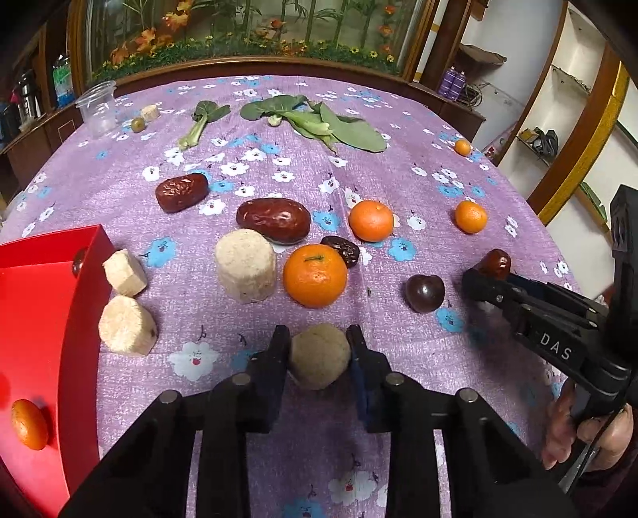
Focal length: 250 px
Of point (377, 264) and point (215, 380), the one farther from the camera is point (377, 264).
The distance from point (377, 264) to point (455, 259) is 8 centimetres.
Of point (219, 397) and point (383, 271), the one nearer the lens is point (219, 397).
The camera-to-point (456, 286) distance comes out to 18 centimetres.
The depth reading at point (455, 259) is 19 centimetres.
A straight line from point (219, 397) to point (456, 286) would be 18 centimetres long.
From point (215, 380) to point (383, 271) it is 13 centimetres.
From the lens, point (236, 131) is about 25 centimetres away.
